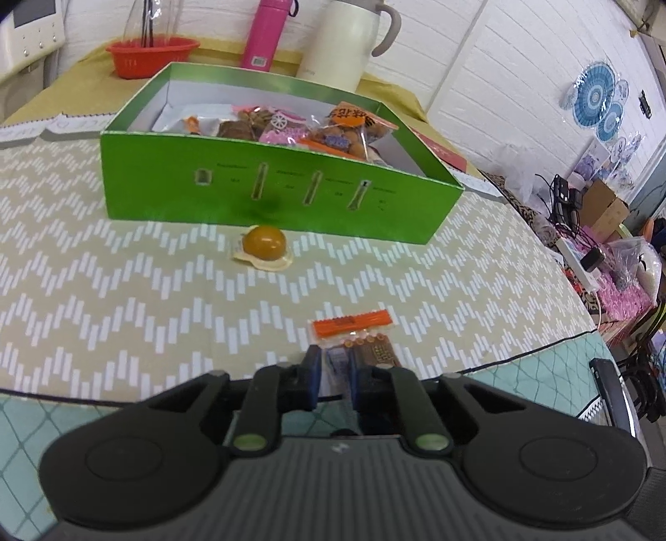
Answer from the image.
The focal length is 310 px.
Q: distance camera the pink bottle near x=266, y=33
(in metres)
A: 0.444
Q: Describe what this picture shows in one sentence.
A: A black gripper reaches over a patterned tablecloth toward a small packet with an orange top, with a box of packaged snacks, a jug and a pink bottle further back.
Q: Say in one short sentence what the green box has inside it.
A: Several small packaged snacks are in the green box.
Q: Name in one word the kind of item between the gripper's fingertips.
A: Packet
